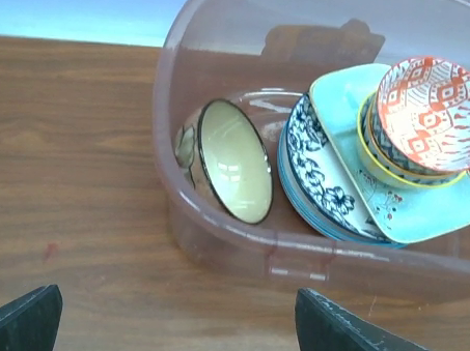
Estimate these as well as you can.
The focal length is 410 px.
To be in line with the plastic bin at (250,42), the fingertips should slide 0.071 m to the right.
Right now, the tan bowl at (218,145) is 0.293 m from the gripper tips.
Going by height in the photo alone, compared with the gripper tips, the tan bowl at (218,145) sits higher.
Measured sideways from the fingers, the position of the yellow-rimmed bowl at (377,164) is 0.180 m to the right.
